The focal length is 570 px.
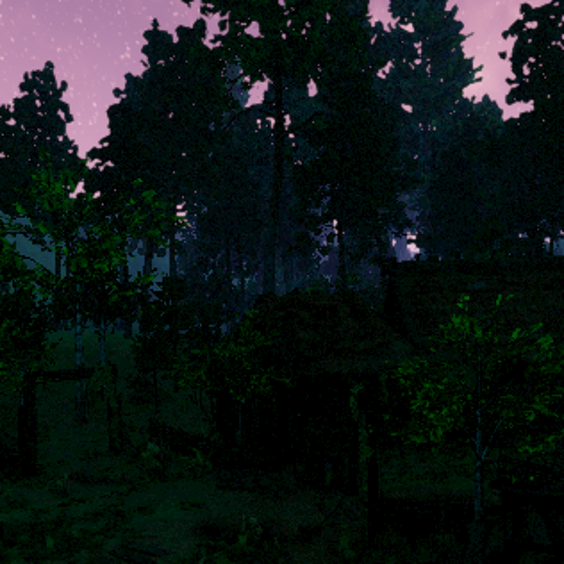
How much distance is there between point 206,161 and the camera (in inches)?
2572

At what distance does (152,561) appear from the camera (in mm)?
12177

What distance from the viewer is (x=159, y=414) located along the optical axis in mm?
33475

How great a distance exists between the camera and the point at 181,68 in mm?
67590

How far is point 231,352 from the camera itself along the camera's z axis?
18492 mm

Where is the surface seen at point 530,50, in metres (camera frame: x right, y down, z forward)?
(26.11, -24.36, 64.20)

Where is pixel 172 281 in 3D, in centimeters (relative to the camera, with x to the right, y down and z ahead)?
(-847, 2, 4273)

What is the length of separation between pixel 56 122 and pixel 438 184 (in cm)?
4510

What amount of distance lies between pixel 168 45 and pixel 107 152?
55.6 feet

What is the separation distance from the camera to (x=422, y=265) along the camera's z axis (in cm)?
2902

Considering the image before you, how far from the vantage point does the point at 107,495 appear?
1723cm

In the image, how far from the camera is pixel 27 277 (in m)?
28.7

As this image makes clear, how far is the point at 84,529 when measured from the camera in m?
14.0

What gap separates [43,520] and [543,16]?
68.8 meters

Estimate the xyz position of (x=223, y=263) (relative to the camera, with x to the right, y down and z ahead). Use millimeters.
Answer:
(-7805, -2249, 73525)
